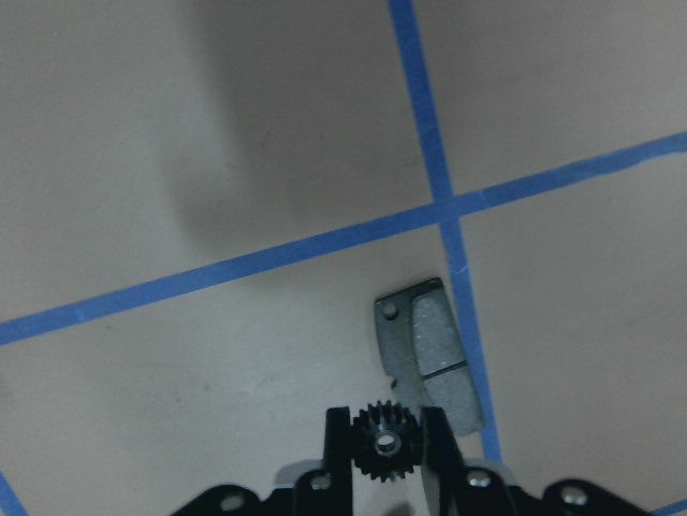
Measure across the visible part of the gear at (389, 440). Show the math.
Actual size ≈ 1.8 cm
Opposite edges: (355, 442), (421, 439)
Size in the image = √((421 − 355)² + (442 − 439)²) = 66 px
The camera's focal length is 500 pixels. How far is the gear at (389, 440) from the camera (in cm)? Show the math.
Depth = focal length × actual size ÷ size in the image = 500 × 1.8 ÷ 66 = 13.6 cm
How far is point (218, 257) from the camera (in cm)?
22.1
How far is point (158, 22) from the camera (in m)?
0.189
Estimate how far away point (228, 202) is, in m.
0.214
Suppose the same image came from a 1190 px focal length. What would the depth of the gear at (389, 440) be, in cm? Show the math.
Depth = focal length × actual size ÷ size in the image = 1190 × 1.8 ÷ 66 = 32.5 cm
